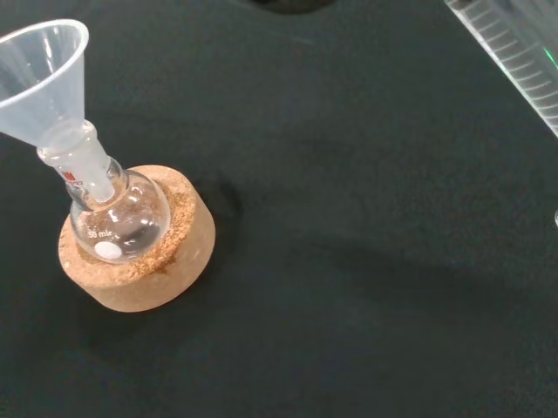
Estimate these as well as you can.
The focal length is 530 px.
- the point at (134,195) z distance from camera: 27 centimeters
- range to the point at (464,263): 25 centimeters
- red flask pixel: Not in view
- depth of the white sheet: Can't see any white sheet
